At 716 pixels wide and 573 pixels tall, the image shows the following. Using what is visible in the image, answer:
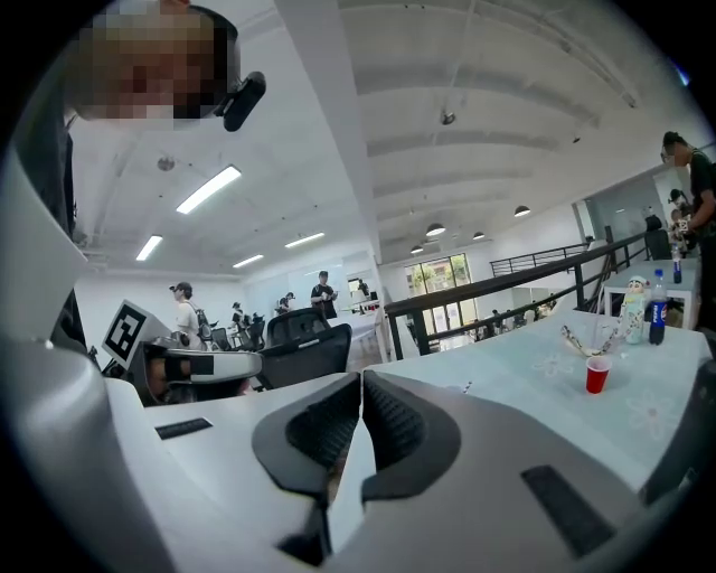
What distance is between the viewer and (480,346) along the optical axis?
713 millimetres

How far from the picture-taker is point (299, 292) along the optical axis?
214.90 inches

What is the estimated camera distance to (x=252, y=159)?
232.0 cm

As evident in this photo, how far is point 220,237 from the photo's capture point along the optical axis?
14.140ft

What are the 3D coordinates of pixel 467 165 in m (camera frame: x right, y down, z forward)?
(2.870, -3.348, 3.509)

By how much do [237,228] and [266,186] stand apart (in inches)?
78.66

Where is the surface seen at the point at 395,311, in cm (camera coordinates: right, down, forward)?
(19.8, 12.9, 94.4)

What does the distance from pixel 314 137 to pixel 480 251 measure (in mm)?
6562

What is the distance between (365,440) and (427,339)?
0.695 meters

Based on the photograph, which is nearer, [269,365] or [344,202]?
[269,365]

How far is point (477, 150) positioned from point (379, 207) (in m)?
3.220

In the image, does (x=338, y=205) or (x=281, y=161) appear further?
(x=338, y=205)

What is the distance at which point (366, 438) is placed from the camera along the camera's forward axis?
37.9 centimetres

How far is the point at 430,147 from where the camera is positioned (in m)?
2.925

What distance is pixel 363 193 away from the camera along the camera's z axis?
6.114 ft

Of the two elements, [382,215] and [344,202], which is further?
[382,215]

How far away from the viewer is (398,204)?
5067 mm
